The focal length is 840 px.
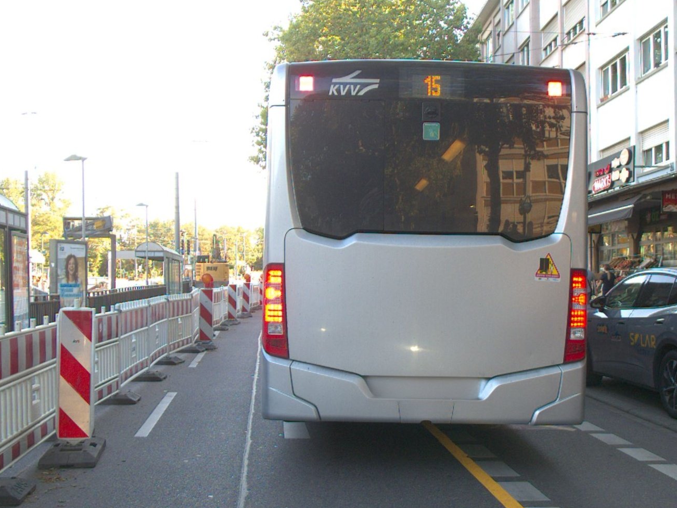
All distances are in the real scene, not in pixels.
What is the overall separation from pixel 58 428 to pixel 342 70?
3585 mm

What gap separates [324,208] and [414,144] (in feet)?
2.64

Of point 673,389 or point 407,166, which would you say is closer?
point 407,166

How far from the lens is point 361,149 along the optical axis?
624cm

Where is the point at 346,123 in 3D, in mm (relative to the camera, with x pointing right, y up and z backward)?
(61, 932, -6298)

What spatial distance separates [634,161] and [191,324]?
16378mm

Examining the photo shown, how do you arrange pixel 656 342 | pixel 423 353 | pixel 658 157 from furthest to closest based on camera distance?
pixel 658 157 → pixel 656 342 → pixel 423 353

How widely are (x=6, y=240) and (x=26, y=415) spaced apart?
9723 mm

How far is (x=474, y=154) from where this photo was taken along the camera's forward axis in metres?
6.29

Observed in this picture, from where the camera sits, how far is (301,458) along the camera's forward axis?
6.00 meters

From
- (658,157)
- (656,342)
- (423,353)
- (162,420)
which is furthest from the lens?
(658,157)

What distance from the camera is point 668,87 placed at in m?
23.4

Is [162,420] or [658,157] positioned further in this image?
[658,157]

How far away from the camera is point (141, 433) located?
7.92m

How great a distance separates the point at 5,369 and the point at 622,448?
511 centimetres

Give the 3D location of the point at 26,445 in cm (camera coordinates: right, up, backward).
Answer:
(-234, -137, -631)

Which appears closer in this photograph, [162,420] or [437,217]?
[437,217]

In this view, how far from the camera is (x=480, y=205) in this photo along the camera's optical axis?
6.23 meters

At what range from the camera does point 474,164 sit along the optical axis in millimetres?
6282

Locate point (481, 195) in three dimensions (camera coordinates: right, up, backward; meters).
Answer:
(1.07, 0.41, -6.29)

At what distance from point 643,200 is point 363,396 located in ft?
65.1

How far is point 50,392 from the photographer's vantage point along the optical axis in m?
7.10

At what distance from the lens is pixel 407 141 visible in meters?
6.27
